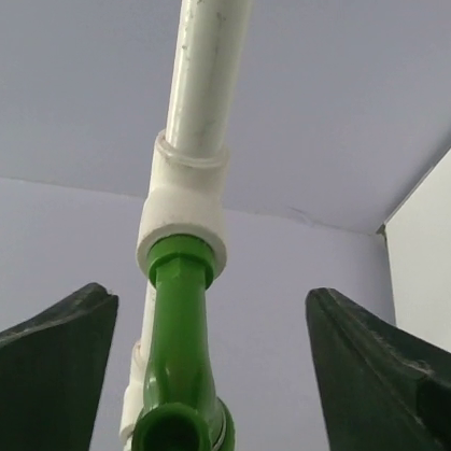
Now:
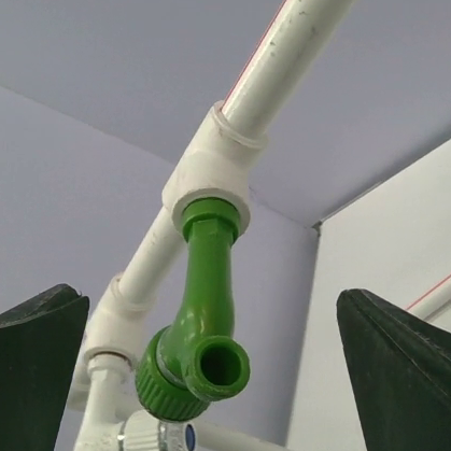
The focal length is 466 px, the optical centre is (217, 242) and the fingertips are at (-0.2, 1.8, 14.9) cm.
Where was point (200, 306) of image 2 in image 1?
[163, 366]
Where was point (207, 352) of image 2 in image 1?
[154, 428]
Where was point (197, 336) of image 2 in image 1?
[157, 406]
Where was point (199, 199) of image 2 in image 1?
[159, 240]
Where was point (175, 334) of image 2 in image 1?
[147, 406]
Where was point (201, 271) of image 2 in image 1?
[164, 323]
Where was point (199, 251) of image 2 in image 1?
[162, 299]
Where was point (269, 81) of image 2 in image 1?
[195, 87]
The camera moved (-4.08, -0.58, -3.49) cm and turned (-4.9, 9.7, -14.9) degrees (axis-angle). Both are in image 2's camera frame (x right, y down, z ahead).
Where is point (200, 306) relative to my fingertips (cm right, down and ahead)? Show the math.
Match in image 1: (163, 366)
Lens distortion: small
With the camera's turn undone = (163, 366) rotated by (4.9, -9.7, 14.9) degrees = (57, 300)
Parallax in x = 57 - 200 = -143 px
Pixels from centre = 57 - 217 = -160 px
Depth = (focal length * move right - pixels from centre * move ahead) / parallax = (466 * (-4.08) - (-160) * (-3.49)) / (-143) = (-1901.28 - 558.4) / (-143) = -2459.68 / (-143) = 17.2 cm
Right of the camera = (x - centre x) * depth / focal length = (200 - 217) * 17.2 / 466 = -0.6 cm
Down from the camera = (y - centre y) * depth / focal length = (306 - 242) * 17.2 / 466 = 2.4 cm
From the fingertips = (right, down, depth) - fingertips = (-0.6, 2.4, 17.2) - (-0.2, 1.8, 14.9) = (-0.4, 0.6, 2.3) cm
Between the fingers? no
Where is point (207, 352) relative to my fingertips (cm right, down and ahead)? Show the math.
Match in image 1: (154, 428)
Lens distortion: small
With the camera's turn undone = (154, 428) rotated by (4.9, -9.7, 14.9) degrees = (33, 358)
Parallax in x = 33 - 207 = -174 px
Pixels from centre = 33 - 217 = -184 px
Depth = (focal length * move right - pixels from centre * move ahead) / parallax = (466 * (-4.08) - (-184) * (-3.49)) / (-174) = (-1901.28 - 642.16) / (-174) = -2543.44 / (-174) = 14.6 cm
Right of the camera = (x - centre x) * depth / focal length = (207 - 217) * 14.6 / 466 = -0.3 cm
Down from the camera = (y - centre y) * depth / focal length = (352 - 242) * 14.6 / 466 = 3.4 cm
From the fingertips = (right, down, depth) - fingertips = (-0.3, 3.4, 14.6) - (-0.2, 1.8, 14.9) = (-0.1, 1.6, -0.3) cm
Between the fingers? yes
